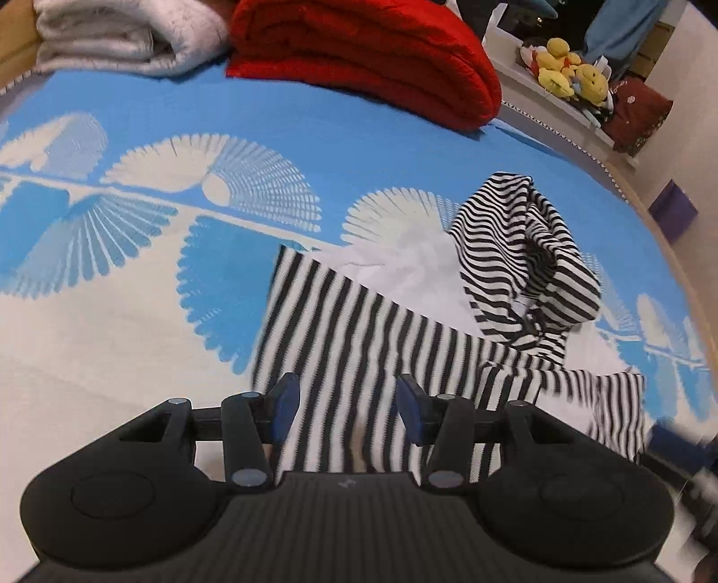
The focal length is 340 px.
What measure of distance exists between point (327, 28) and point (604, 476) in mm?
664

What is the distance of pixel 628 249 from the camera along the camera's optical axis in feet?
2.07

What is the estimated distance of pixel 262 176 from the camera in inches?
14.66

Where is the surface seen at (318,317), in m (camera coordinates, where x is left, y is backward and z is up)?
(0.027, -0.283, -0.016)

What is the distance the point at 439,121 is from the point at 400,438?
63.7cm

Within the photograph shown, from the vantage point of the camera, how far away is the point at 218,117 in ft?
1.40

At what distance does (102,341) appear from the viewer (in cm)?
21.4

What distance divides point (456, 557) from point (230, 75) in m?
0.74

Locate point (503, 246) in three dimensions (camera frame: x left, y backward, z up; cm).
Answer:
(-20.4, -40.8, 6.9)

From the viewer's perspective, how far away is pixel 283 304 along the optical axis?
282 millimetres

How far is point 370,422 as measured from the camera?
0.24m

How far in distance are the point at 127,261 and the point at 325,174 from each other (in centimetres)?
26.2

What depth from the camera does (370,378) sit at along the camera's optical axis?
26.1 centimetres

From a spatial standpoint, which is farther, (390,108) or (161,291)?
(390,108)

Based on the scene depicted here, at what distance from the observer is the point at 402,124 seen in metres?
0.57

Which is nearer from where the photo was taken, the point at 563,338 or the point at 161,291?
the point at 161,291

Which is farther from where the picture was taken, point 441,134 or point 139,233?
point 441,134
